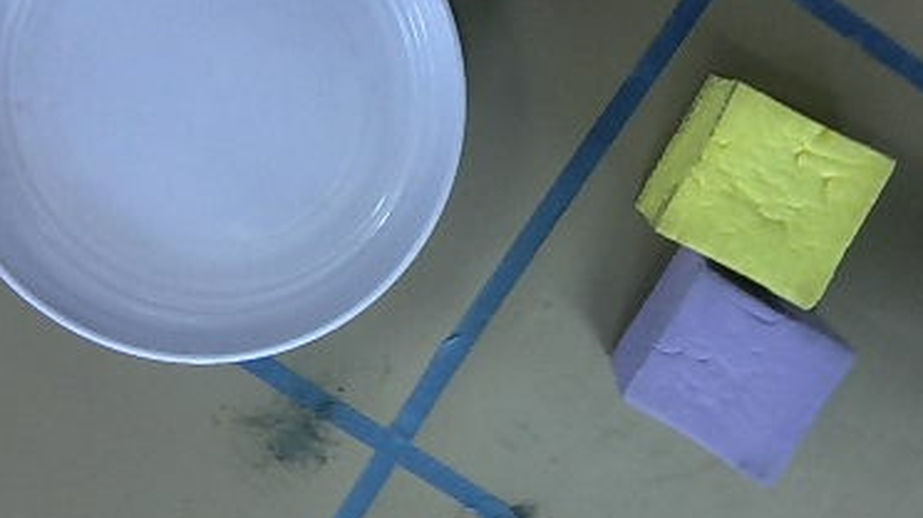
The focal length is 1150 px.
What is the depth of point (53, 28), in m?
0.437
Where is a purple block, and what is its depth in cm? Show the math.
Location: (733, 368)
Endpoints: (686, 435), (766, 301)
Span in pixels = √((766 − 686)² + (435 − 301)²) = 156 px
Real span ≈ 5.5 cm
Distance = focal length × real span ÷ span in pixels = 1150 × 5.5 ÷ 156 = 40.5 cm
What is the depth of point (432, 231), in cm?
45.1
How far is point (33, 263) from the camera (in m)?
0.432
